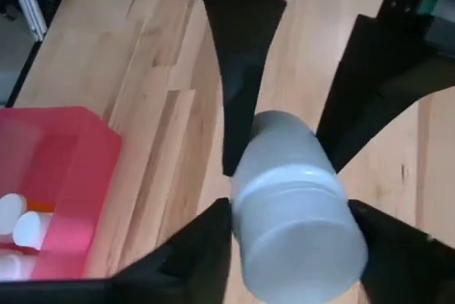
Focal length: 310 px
The real-world width of the white cap seen at (30, 228) is close to 0.035 metres.
The distance from the camera to the red basket is 0.464 metres.
The distance between the lens and the white cap seen at (30, 228) is 0.324 metres.
